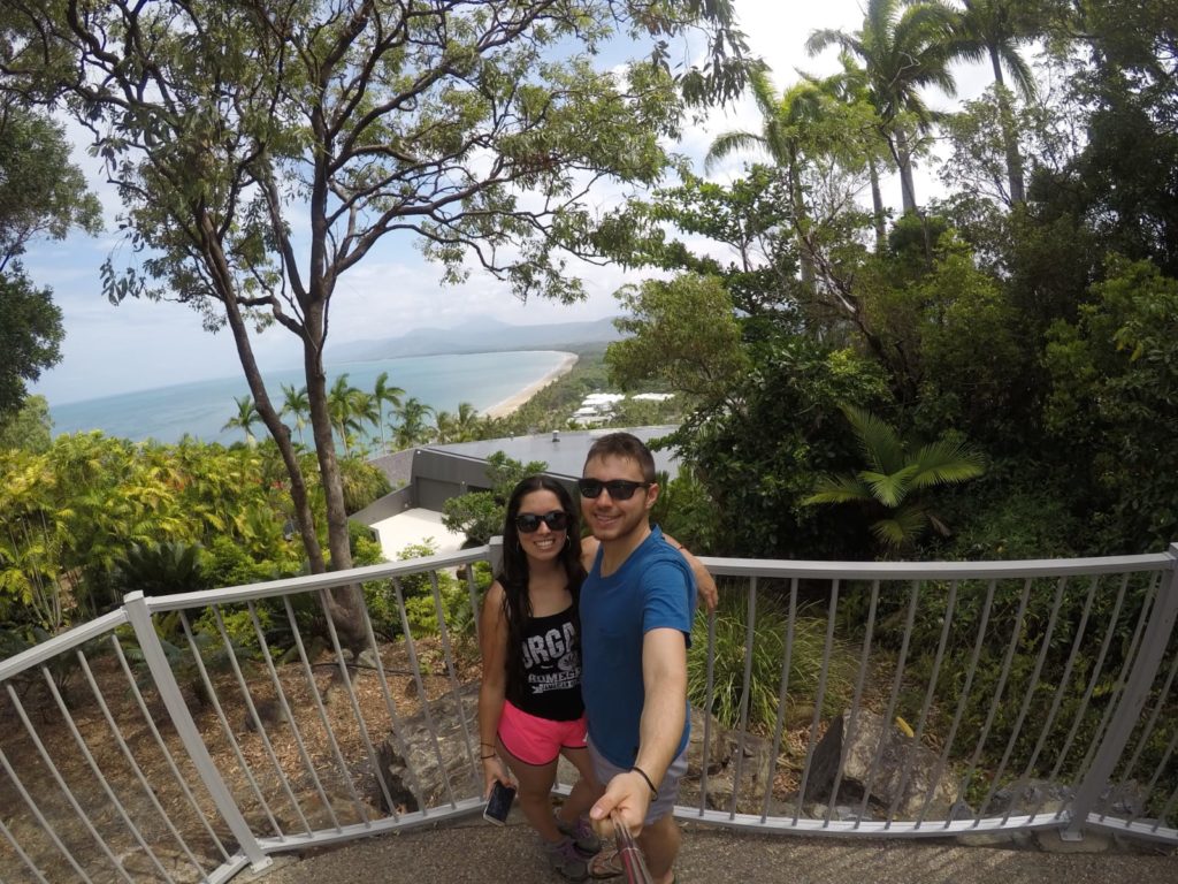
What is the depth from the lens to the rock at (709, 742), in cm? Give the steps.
Edges: (697, 708), (692, 776)
Real span parallel to the image plane ≈ 33.0 cm
Span in pixels = √((697 − 692)² + (776 − 708)²) = 68 px
Focal length ≈ 780 px
Depth = focal length × real span ÷ span in pixels = 780 × 33.0 ÷ 68 = 378.5 cm
